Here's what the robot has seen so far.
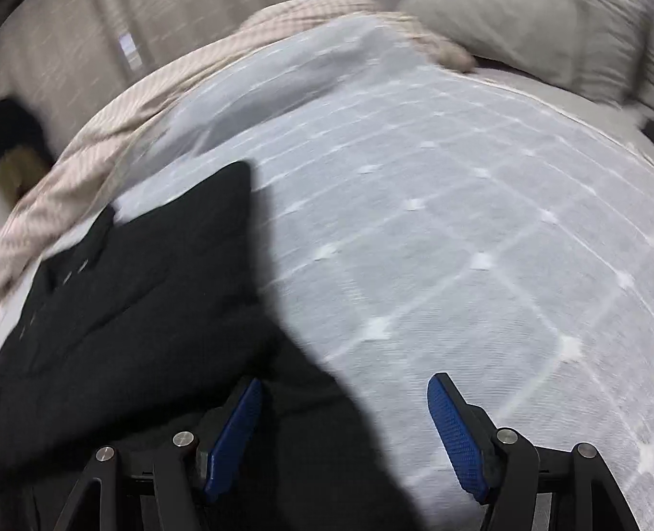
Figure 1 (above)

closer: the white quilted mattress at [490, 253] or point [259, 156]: the white quilted mattress at [490, 253]
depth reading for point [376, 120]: 334 millimetres
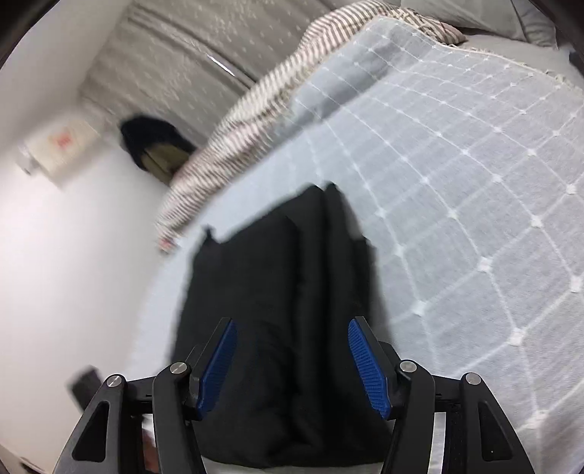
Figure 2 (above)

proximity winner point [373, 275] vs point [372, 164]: point [373, 275]
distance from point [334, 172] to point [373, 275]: 250 millimetres
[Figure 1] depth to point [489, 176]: 198 millimetres
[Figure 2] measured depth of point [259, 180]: 709 millimetres
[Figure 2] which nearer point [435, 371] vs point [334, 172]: point [435, 371]
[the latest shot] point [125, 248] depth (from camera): 1507 millimetres
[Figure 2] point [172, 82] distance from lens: 1690 millimetres
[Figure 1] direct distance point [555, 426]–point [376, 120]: 356 millimetres
